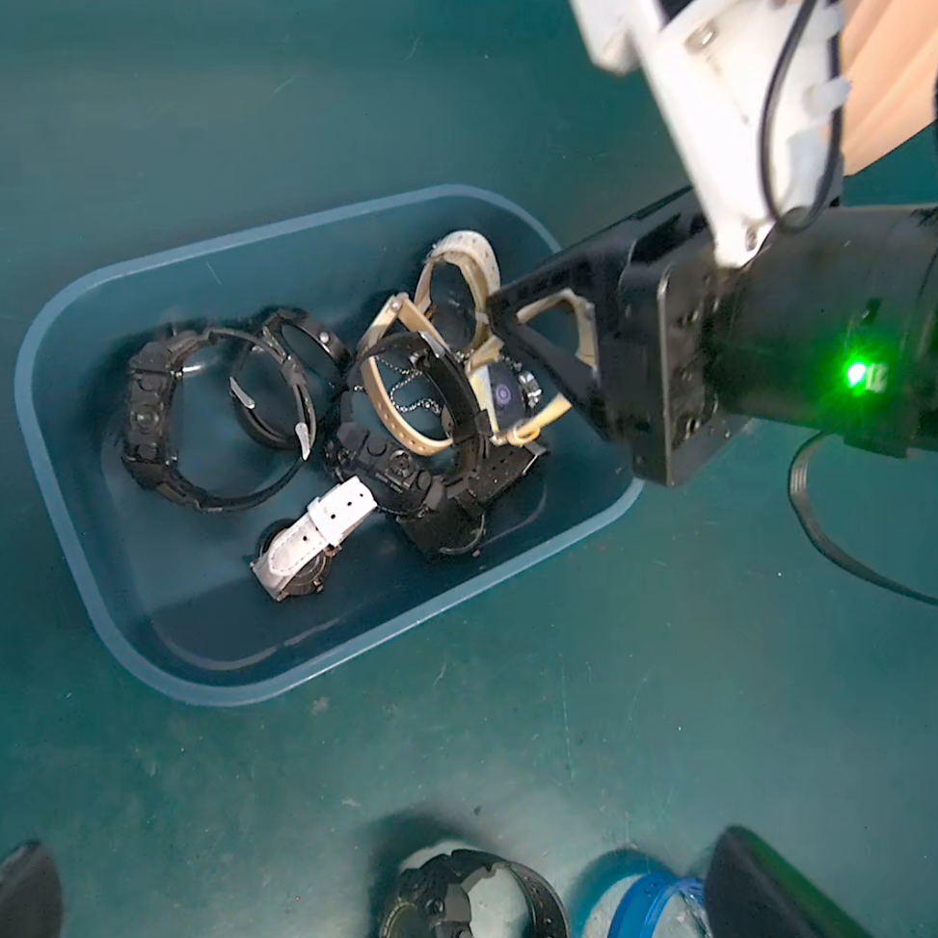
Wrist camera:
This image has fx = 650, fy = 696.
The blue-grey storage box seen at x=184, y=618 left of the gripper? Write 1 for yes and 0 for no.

1

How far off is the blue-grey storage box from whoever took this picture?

270mm

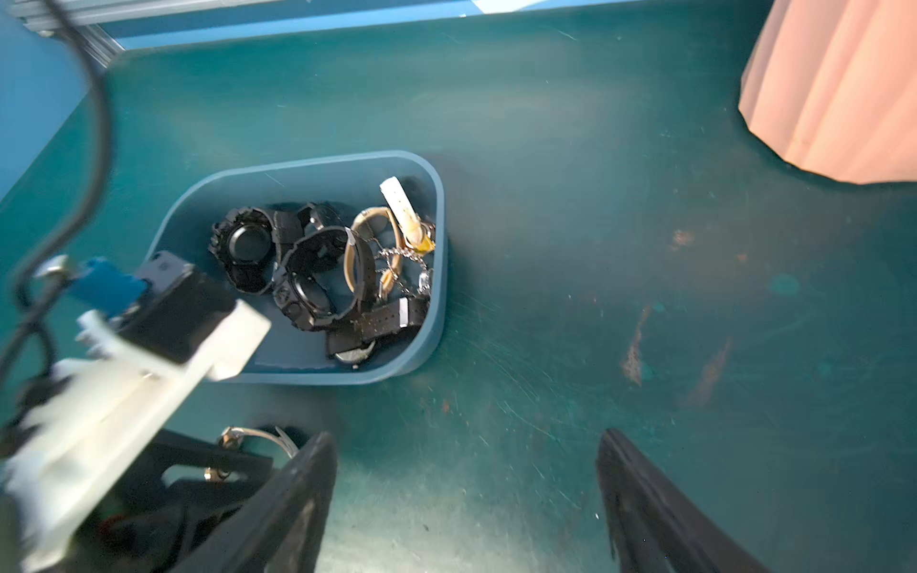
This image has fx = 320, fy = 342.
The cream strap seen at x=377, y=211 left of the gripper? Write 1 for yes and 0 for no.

1

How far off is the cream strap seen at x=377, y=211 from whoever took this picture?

280mm

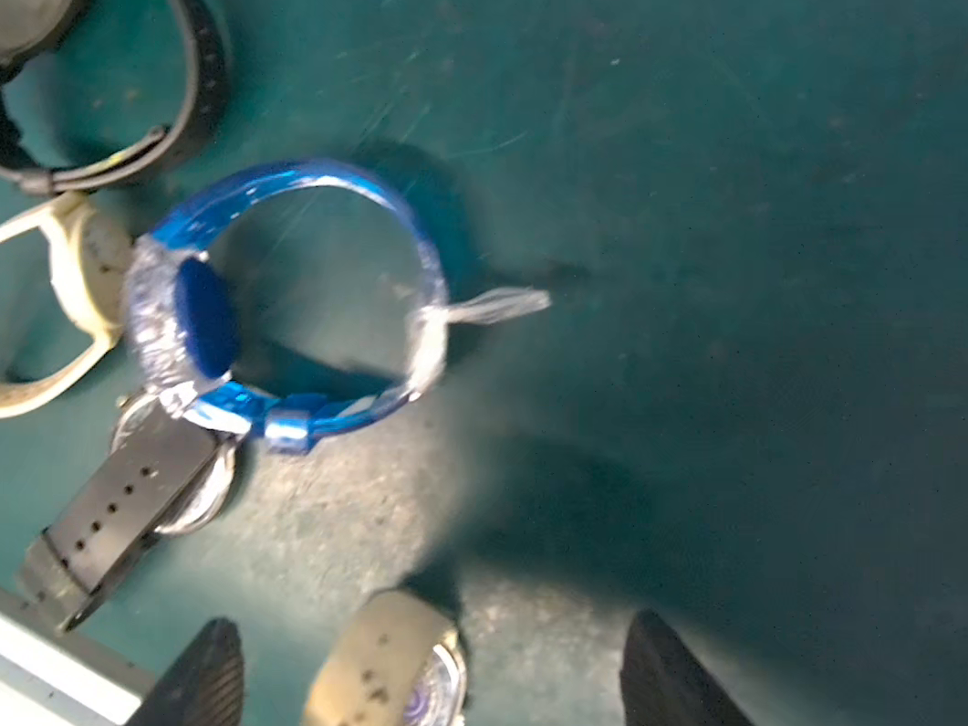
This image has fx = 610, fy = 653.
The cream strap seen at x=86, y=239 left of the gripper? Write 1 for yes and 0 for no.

1

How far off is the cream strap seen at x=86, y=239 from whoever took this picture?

170mm

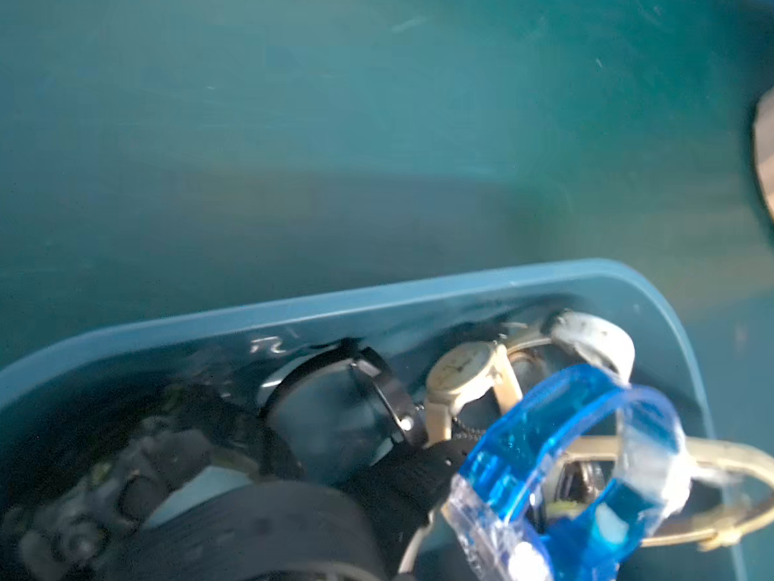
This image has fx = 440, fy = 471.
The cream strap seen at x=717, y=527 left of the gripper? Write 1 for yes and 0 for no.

0

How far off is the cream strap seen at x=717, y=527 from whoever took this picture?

161mm

